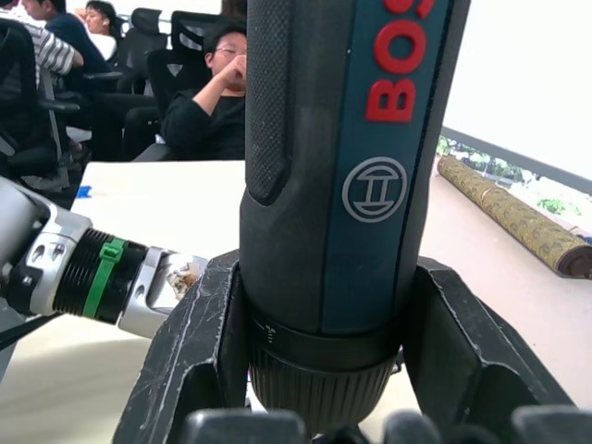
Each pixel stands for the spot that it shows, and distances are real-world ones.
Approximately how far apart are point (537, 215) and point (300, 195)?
0.558 m

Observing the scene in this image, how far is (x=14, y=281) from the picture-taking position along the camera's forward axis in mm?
192

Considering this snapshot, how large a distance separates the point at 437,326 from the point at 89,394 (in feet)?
0.917

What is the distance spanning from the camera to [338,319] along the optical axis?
6.9cm

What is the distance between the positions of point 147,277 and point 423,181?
0.646 feet

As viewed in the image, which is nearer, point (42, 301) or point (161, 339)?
point (161, 339)

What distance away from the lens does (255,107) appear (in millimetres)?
62

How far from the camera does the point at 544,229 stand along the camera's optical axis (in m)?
0.477

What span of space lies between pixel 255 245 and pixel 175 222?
1.384 ft

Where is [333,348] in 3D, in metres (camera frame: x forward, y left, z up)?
(0.071, -0.007, -0.026)

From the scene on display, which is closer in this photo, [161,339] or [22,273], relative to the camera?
[161,339]

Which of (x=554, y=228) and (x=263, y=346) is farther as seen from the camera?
(x=554, y=228)

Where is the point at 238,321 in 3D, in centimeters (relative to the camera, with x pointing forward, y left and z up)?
(7.0, 1.2, -2.0)

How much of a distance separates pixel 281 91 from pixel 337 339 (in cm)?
4.7

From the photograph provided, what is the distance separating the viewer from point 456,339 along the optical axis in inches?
2.45

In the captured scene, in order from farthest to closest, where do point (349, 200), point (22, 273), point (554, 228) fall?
point (554, 228) → point (22, 273) → point (349, 200)

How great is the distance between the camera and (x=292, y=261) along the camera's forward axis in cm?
6.5

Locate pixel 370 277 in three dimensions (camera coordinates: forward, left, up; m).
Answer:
(0.067, -0.013, -0.011)

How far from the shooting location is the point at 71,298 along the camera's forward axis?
0.669ft

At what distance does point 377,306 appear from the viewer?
7.1 centimetres

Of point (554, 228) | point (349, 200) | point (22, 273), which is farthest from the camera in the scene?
point (554, 228)

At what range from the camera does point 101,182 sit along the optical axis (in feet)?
1.805

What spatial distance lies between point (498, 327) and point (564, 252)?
0.472 meters
